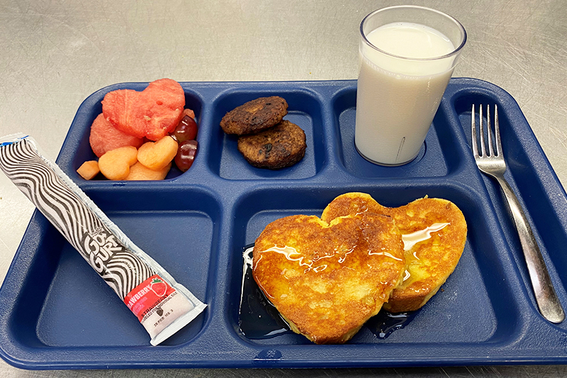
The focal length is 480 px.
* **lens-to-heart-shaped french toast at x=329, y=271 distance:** 12.1 in
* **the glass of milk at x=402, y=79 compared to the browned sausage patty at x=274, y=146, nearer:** The glass of milk
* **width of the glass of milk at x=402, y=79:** 2.4 in
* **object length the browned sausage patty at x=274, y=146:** 2.1 in
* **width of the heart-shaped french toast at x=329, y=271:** 3.7 in
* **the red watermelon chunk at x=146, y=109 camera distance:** 15.4 in
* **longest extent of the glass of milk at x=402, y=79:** 4.4 in
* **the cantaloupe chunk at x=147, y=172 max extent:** 1.3 in
